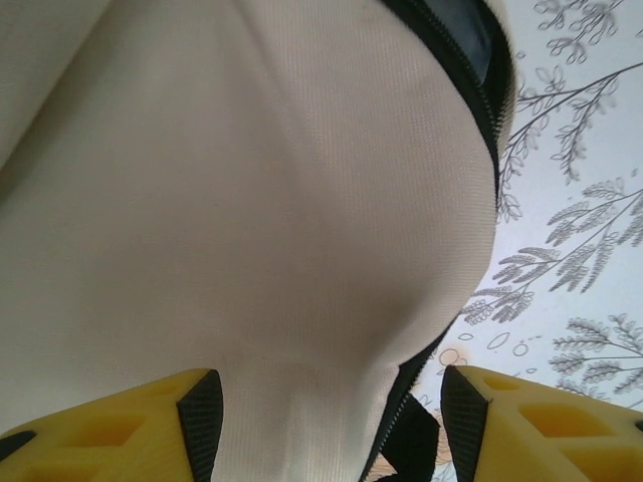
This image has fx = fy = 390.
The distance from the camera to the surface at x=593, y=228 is 6.5 inches.
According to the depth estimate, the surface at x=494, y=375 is 3.3 inches from the camera.
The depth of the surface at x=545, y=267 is 6.6 inches.
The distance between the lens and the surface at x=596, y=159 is 6.2 inches.
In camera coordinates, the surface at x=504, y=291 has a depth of 6.7 inches.
